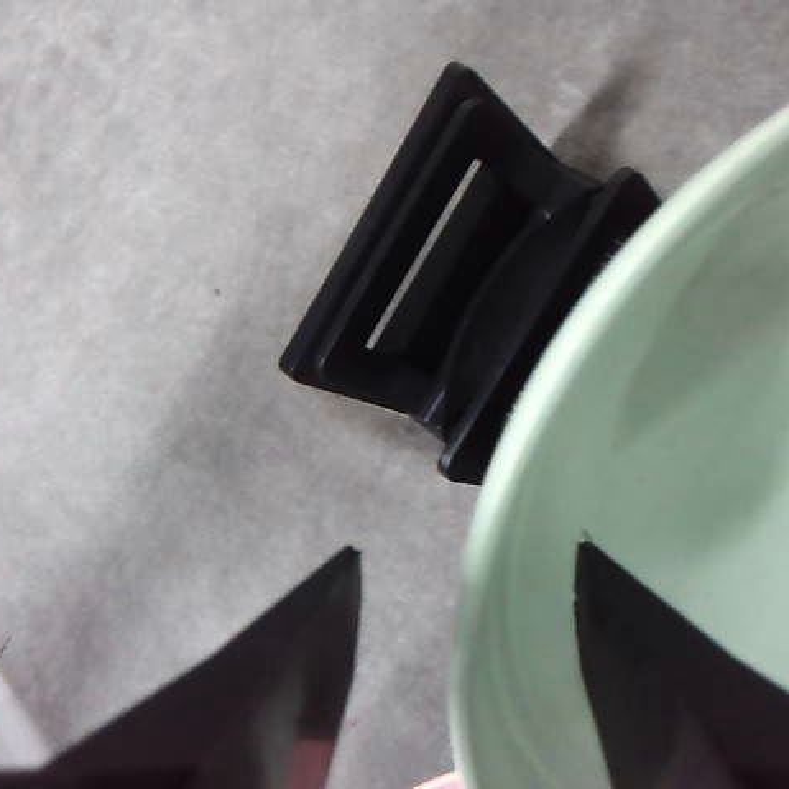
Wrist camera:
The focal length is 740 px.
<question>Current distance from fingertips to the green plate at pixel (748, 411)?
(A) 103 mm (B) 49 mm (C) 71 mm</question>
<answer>(C) 71 mm</answer>
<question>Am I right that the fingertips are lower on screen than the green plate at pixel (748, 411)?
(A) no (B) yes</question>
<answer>(B) yes</answer>
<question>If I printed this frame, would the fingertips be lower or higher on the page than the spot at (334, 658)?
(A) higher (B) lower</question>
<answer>(A) higher</answer>
